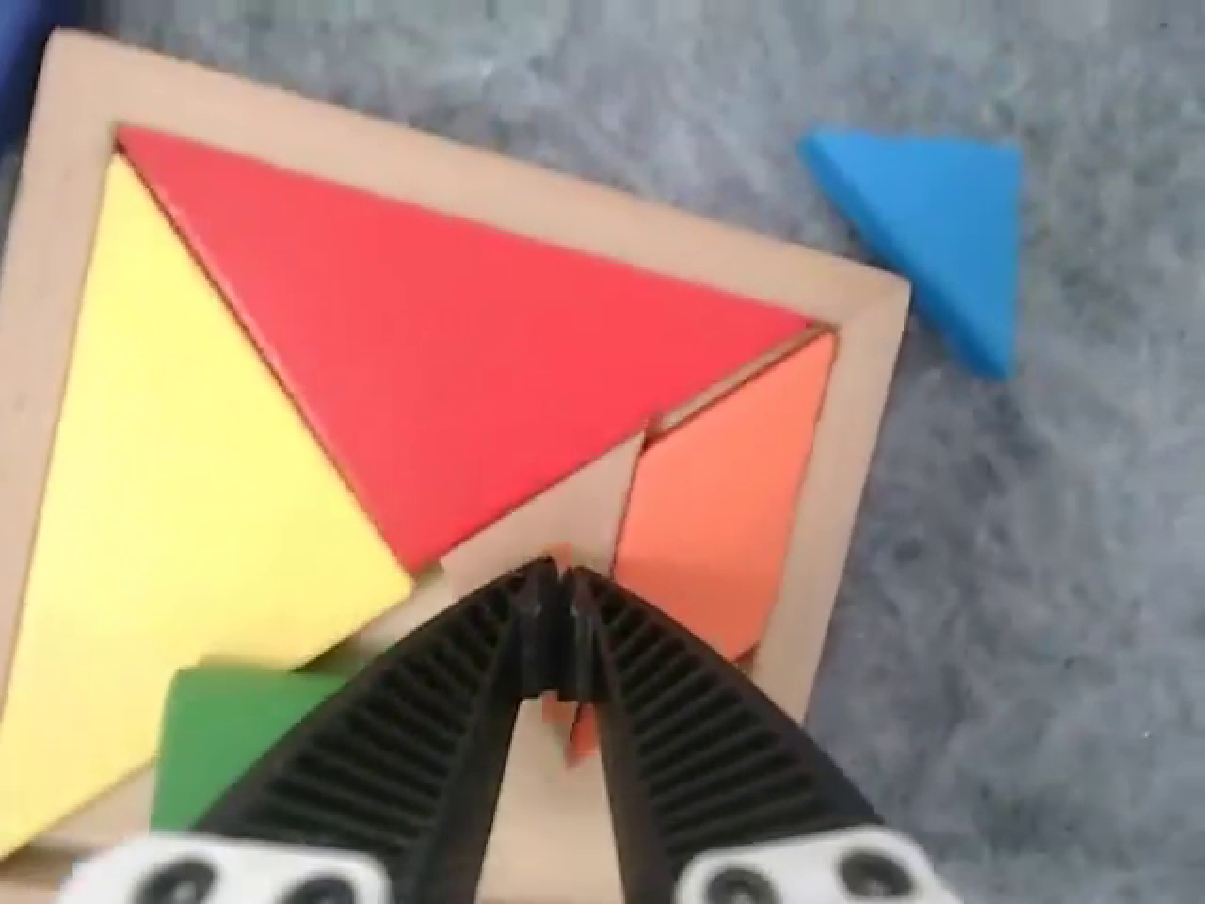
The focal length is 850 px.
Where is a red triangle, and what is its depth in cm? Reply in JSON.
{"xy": [454, 377], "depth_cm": 12.1}
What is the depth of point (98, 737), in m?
0.120
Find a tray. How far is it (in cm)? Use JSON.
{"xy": [827, 503], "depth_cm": 13.2}
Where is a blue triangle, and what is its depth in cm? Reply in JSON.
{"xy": [932, 215], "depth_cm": 13.0}
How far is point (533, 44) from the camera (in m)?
0.124
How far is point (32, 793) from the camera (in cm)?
11.9
